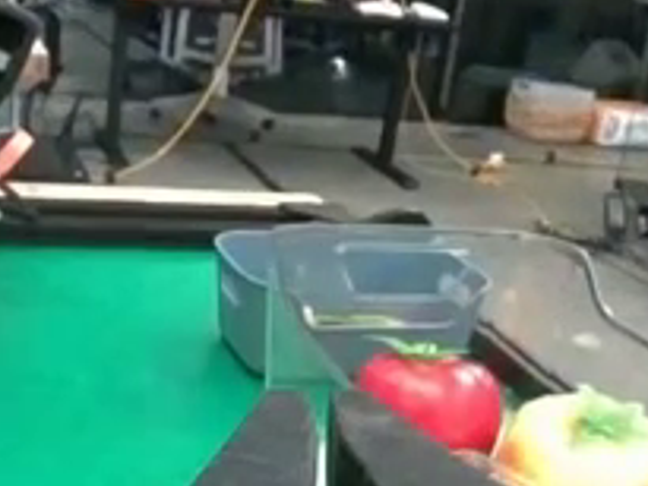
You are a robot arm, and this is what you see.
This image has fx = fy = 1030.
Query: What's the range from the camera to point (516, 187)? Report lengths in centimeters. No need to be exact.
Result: The depth is 439cm.
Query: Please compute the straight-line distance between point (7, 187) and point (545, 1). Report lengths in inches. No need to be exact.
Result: 185in
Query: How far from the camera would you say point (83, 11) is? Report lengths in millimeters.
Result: About 3611mm from the camera.
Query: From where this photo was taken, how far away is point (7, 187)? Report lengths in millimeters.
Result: Its depth is about 749mm.
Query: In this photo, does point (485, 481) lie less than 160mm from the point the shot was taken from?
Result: yes
